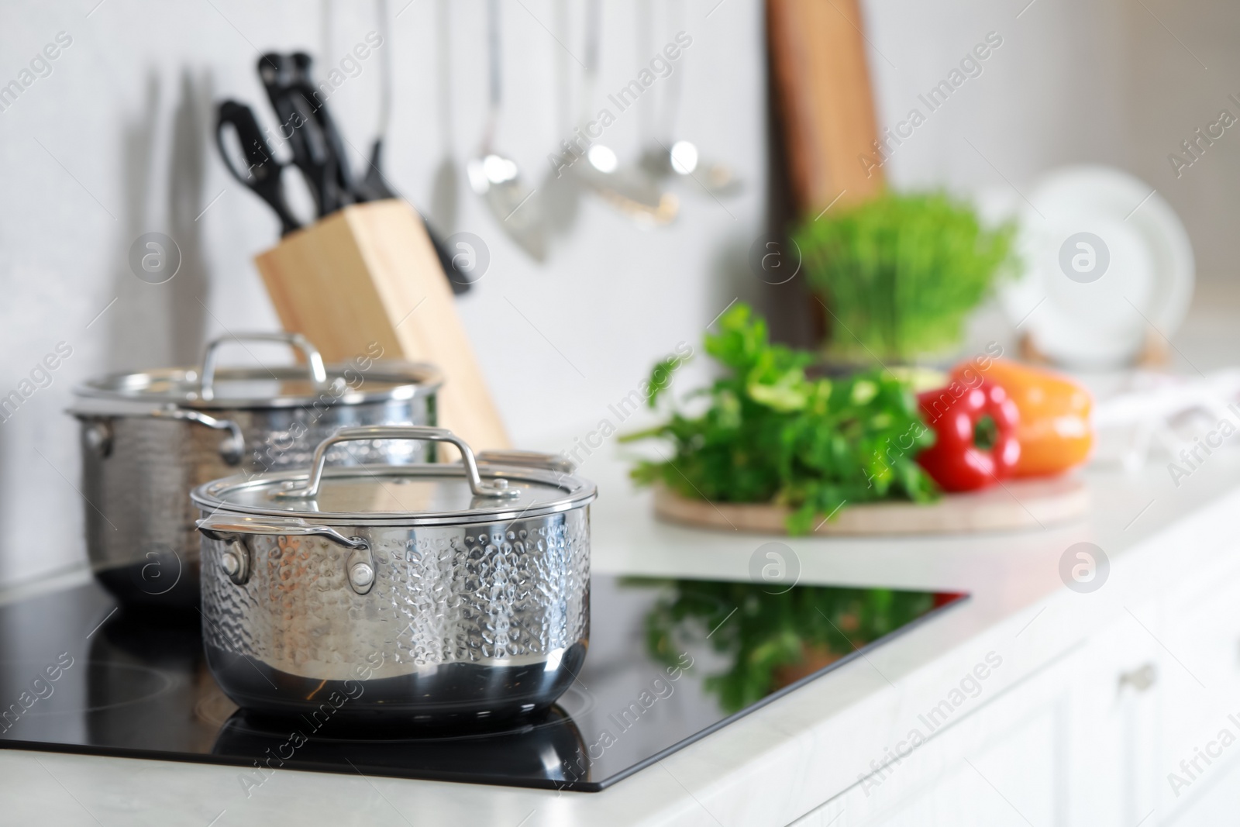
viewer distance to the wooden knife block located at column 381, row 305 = 144 cm
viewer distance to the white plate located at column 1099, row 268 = 253 cm
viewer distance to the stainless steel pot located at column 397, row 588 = 100 cm
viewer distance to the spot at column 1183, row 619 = 147 cm
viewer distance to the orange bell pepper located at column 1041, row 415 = 161 cm
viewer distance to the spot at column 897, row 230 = 216 cm
